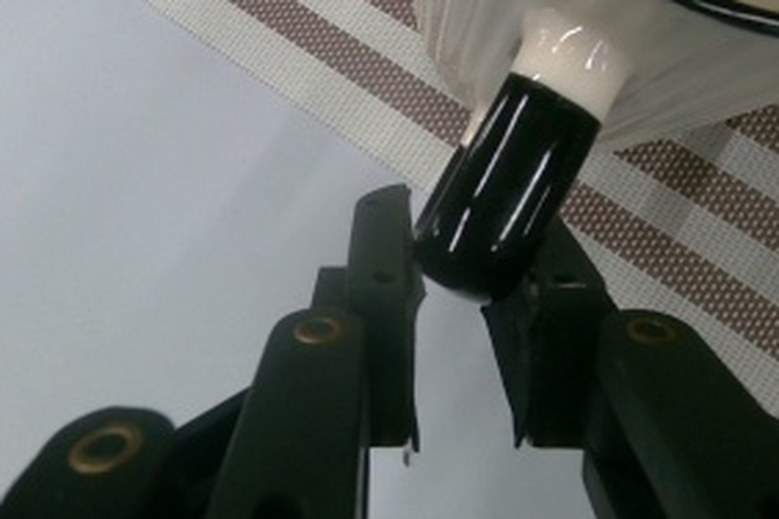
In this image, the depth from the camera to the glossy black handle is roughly 7cm.
